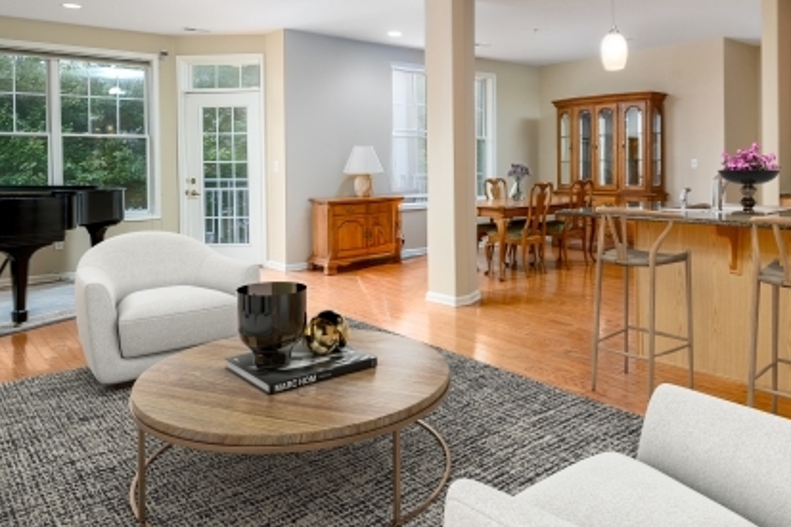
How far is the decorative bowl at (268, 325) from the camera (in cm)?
231.2
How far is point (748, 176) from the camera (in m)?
3.35
